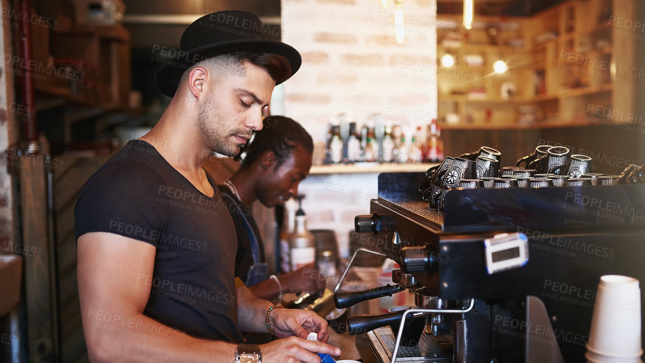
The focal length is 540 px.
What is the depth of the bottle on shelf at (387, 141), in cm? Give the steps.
Opposite edges: (388, 125), (388, 162)
Real size ≈ 20.7 cm
Apparent size = 162 - 125 = 37 px
Depth = focal length · real size / apparent size = 540 · 20.7 / 37 = 302.1 cm
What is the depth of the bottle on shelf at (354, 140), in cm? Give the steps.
Opposite edges: (353, 122), (354, 162)
Real size ≈ 22.4 cm
Apparent size = √((354 - 353)² + (162 - 122)²) = 40 px
Depth = focal length · real size / apparent size = 540 · 22.4 / 40 = 302.4 cm
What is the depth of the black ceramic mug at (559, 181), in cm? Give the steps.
Opposite edges: (547, 178), (568, 178)
Real size ≈ 4.7 cm
Apparent size = 568 - 547 = 21 px
Depth = focal length · real size / apparent size = 540 · 4.7 / 21 = 120.9 cm
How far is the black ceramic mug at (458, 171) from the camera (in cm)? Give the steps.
Opposite edges: (444, 175), (476, 175)
Real size ≈ 7.7 cm
Apparent size = 476 - 444 = 32 px
Depth = focal length · real size / apparent size = 540 · 7.7 / 32 = 129.9 cm
